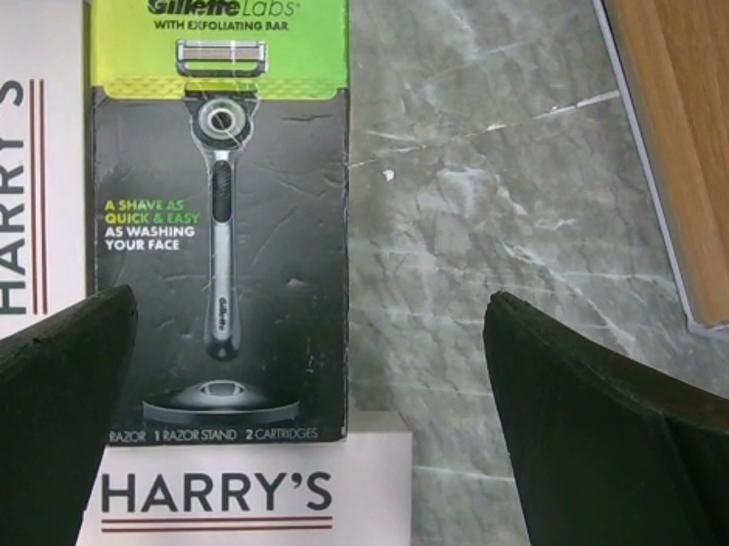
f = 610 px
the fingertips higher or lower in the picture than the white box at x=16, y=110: lower
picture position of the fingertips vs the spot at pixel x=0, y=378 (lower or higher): higher
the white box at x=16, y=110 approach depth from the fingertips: 11.2 cm
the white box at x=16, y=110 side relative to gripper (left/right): left
